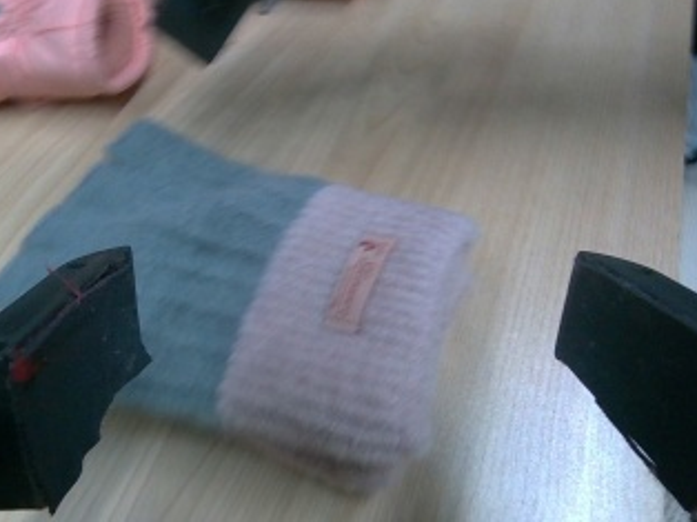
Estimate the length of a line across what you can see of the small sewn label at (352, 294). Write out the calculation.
Physical size ≈ 2.9 cm
Edge pixels: (337, 330), (377, 238)
Size in pixels = √((377 − 337)² + (330 − 238)²) = 100 px
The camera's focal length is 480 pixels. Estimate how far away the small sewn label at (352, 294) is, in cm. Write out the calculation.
Depth = focal length × physical size ÷ size in pixels = 480 × 2.9 ÷ 100 = 13.9 cm
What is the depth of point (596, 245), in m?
0.175
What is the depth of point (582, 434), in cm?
13.7
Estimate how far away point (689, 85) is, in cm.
22.2
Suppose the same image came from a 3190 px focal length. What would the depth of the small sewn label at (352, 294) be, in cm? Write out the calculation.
Depth = focal length × physical size ÷ size in pixels = 3190 × 2.9 ÷ 100 = 92.5 cm
